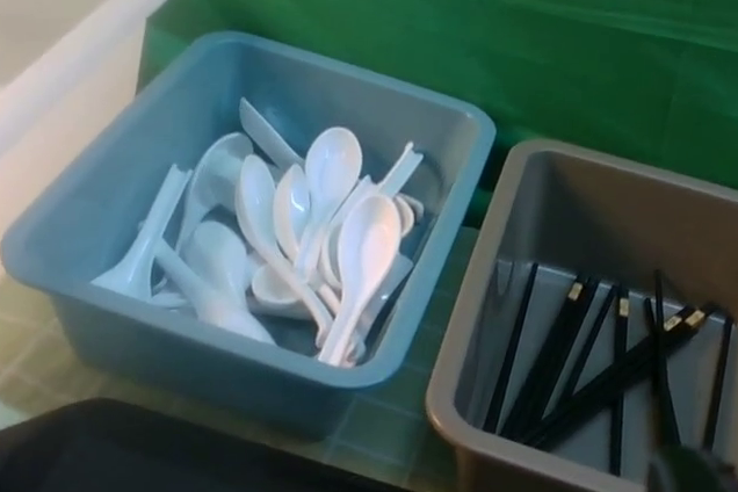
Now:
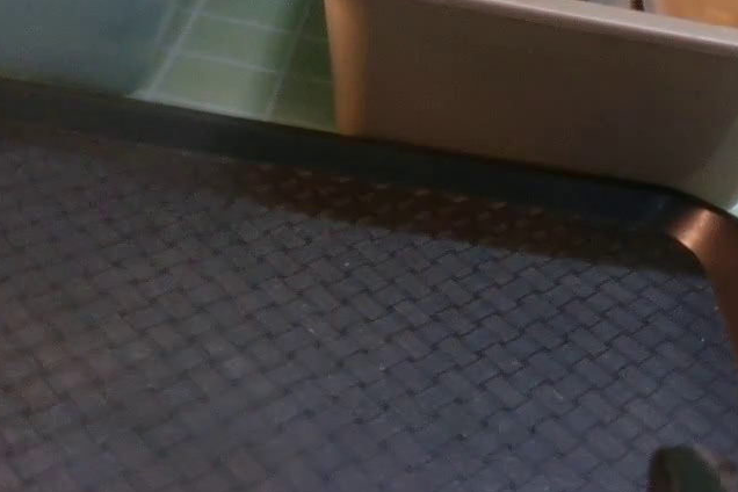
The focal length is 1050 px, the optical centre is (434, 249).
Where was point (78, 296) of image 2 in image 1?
out of view
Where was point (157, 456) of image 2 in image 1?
out of view
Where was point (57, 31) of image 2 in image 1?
[279, 409]
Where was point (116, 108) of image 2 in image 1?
[310, 467]
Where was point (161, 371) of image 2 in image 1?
out of view
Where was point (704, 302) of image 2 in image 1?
out of view
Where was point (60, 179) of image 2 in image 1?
out of view
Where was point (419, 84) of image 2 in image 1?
out of view
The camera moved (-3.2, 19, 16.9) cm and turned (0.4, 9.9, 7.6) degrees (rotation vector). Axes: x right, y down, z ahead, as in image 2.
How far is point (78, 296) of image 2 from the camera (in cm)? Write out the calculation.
Same point in image 1: out of view, so can't triangulate
Depth ≈ 31.8 cm
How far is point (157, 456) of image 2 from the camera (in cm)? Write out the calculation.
Same point in image 1: out of view, so can't triangulate
Depth ≈ 27.4 cm
